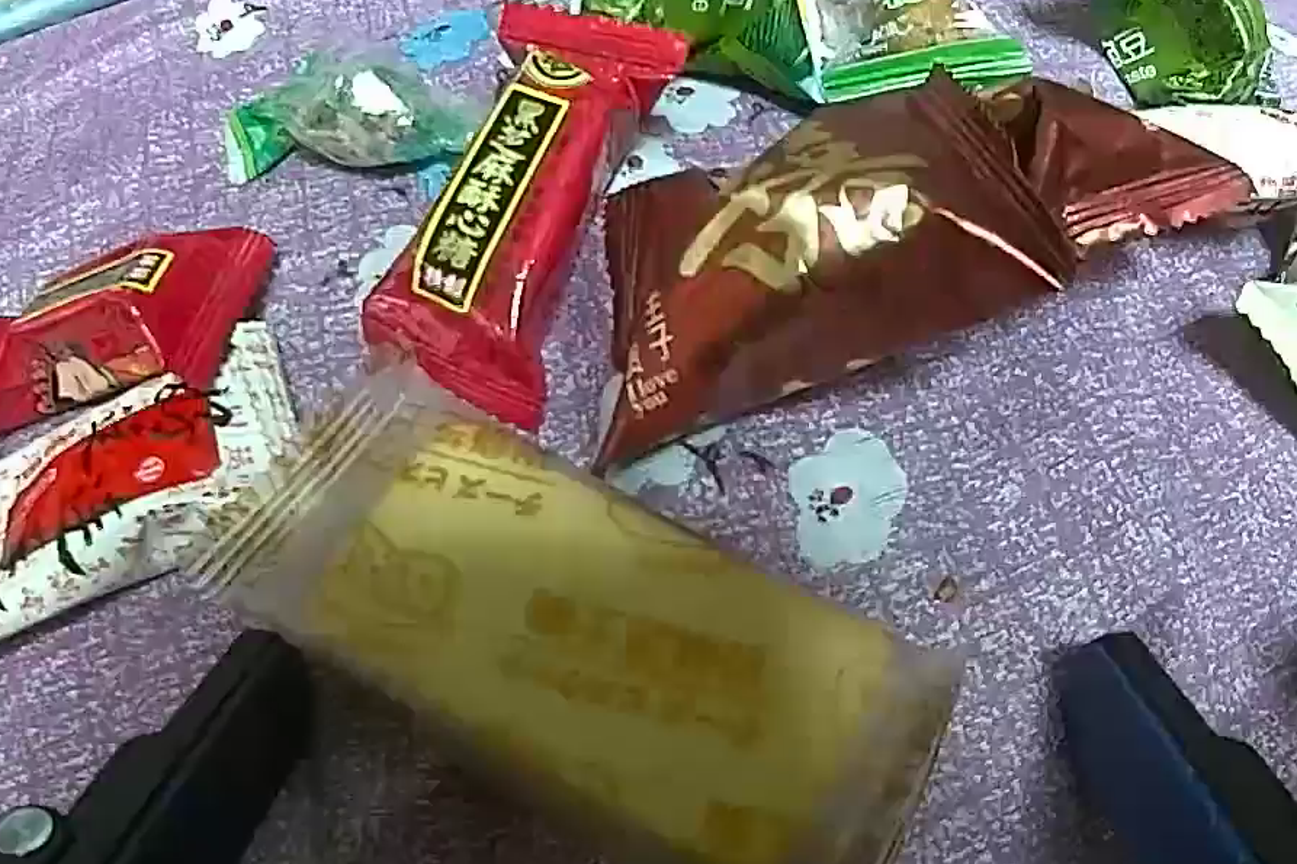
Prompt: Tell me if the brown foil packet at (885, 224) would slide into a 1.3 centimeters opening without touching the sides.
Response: no

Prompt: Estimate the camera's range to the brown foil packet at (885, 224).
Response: About 10.2 centimeters.

